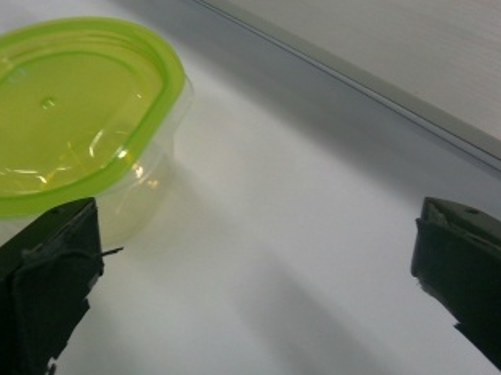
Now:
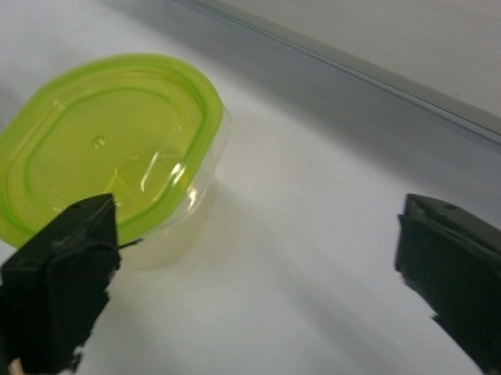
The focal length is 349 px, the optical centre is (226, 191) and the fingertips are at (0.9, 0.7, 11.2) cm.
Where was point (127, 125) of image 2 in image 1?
[80, 87]
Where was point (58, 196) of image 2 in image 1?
out of view
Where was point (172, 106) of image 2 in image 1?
[131, 74]
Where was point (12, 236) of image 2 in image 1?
out of view
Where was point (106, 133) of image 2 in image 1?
[57, 95]
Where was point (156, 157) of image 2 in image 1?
[109, 124]
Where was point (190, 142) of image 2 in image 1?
[146, 111]
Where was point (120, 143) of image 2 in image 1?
[72, 106]
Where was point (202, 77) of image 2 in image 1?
[166, 46]
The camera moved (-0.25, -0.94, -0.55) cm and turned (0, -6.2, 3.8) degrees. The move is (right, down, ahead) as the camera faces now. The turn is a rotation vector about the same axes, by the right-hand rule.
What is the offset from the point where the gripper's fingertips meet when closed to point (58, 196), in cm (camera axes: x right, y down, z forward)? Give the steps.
In image 1: out of view, so can't triangulate
Depth by eye: about 14.6 cm
Right of the camera = (x - centre x) * depth / focal length = (58 - 226) * 14.6 / 349 = -7.0 cm
Down from the camera = (y - centre y) * depth / focal length = (196 - 191) * 14.6 / 349 = 0.2 cm
From the fingertips = (right, down, depth) - fingertips = (-7.0, 0.2, 14.6) - (0.9, 0.7, 11.2) = (-7.9, -0.5, 3.4) cm
Between the fingers? no
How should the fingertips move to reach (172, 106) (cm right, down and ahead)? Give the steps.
In image 1: (131, 74)
Lens distortion: small
Corrected for the turn = (131, 74) rotated by (0, 6.2, -3.8) degrees = (163, 82)
Shift in y = 82 - 106 = -24 px
Pixels from centre = 82 - 191 = -109 px
Depth = (focal length * move down - pixels from centre * move ahead) / shift = (349 * (-0.94) - (-109) * (-0.55)) / (-24) = (-328.06 - 59.95) / (-24) = -388.01 / (-24) = 16.2 cm
Right of the camera = (x - centre x) * depth / focal length = (172 - 226) * 16.2 / 349 = -2.5 cm
Down from the camera = (y - centre y) * depth / focal length = (106 - 191) * 16.2 / 349 = -3.9 cm
From the fingertips = (right, down, depth) - fingertips = (-2.5, -3.9, 16.2) - (0.9, 0.7, 11.2) = (-3.4, -4.6, 5.0) cm
Between the fingers? no
